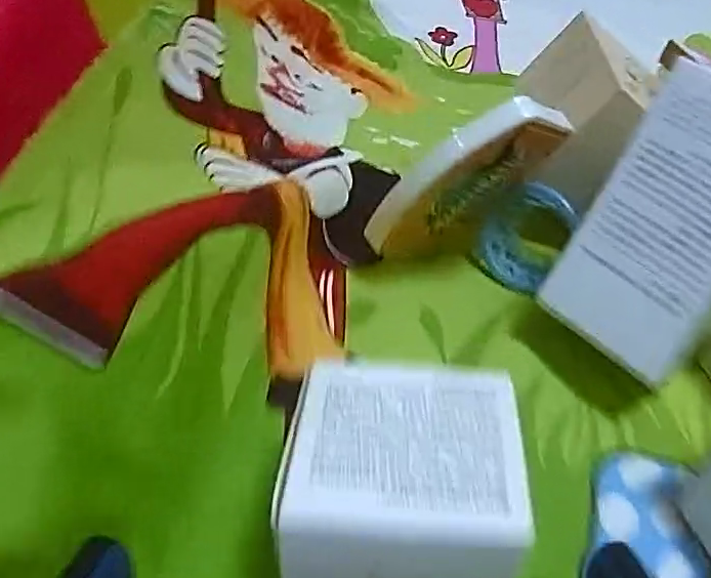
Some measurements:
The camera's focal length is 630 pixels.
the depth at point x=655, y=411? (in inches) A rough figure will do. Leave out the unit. 6
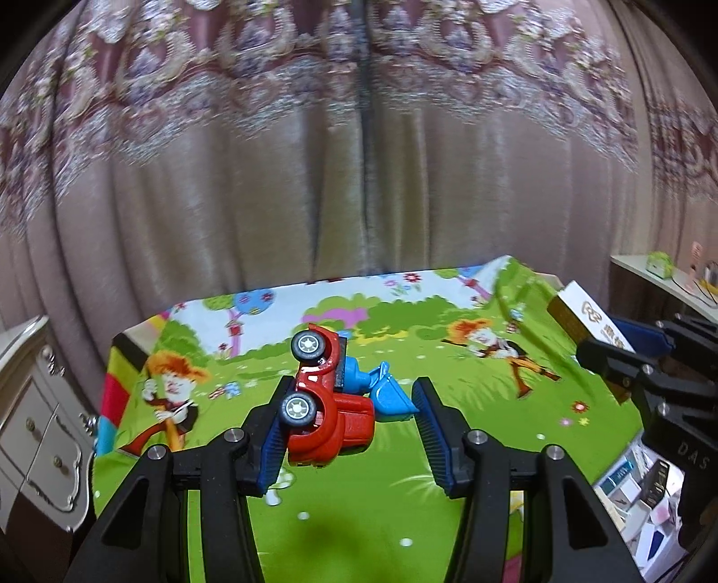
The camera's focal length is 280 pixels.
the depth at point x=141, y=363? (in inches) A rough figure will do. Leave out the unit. 14
